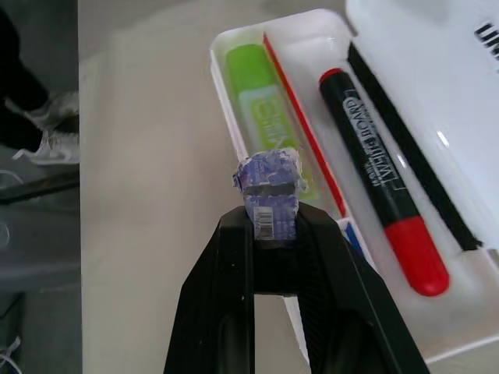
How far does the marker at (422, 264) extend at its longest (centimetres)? 12.6 centimetres.
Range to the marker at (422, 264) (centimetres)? 13.5 centimetres.
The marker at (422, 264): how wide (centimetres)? 1.7 centimetres.
